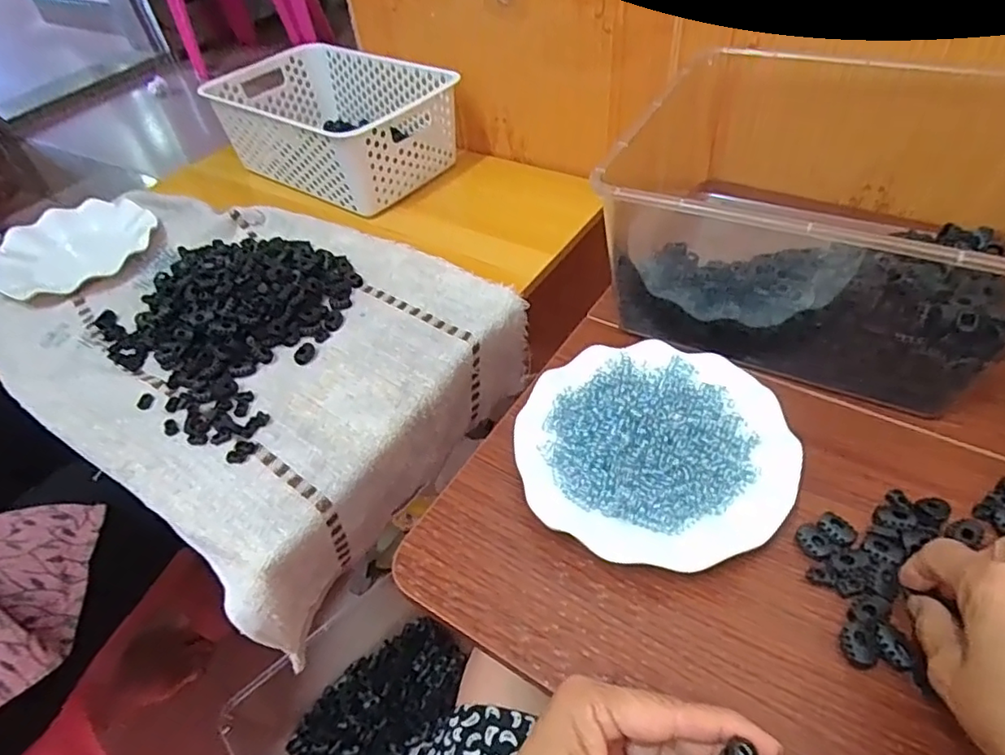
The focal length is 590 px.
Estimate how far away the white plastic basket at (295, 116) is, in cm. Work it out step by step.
Edge pixels: (197, 93), (456, 149)
Physical size ≈ 35.9 cm
Size in the image = √((456 − 197)² + (149 − 93)²) = 265 px
Distance = focal length × physical size ÷ size in the image = 590 × 35.9 ÷ 265 = 79.9 cm
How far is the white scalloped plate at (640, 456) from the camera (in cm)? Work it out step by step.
Edge pixels: (513, 456), (803, 456)
Physical size ≈ 20.6 cm
Size in the image = 803 − 513 = 290 px
Distance = focal length × physical size ÷ size in the image = 590 × 20.6 ÷ 290 = 41.9 cm
